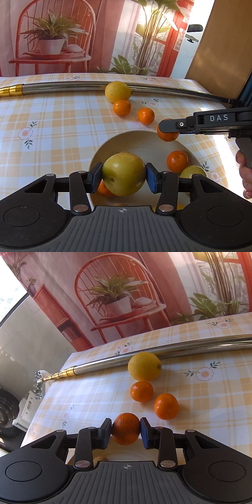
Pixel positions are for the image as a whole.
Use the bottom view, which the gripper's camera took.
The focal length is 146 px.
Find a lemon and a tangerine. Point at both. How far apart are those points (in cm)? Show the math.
Lemon: at (144, 366), depth ≈ 23.9 cm
Tangerine: at (141, 391), depth ≈ 23.0 cm
Difference in the image plane ≈ 4.1 cm
Depth difference = 23.9 - 23.0 = 0.9 cm
Total distance = √(difference in the image plane² + depth difference²) = √(4.1² + 0.9²) = 4.2 cm
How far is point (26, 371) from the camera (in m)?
1.170
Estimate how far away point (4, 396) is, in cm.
105.8
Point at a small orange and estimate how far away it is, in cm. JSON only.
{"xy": [126, 428], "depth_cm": 12.5}
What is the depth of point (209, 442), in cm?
7.2
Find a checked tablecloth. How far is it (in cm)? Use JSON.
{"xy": [219, 407], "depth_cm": 17.3}
